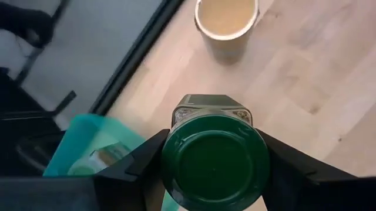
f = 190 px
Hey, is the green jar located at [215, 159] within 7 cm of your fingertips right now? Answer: yes
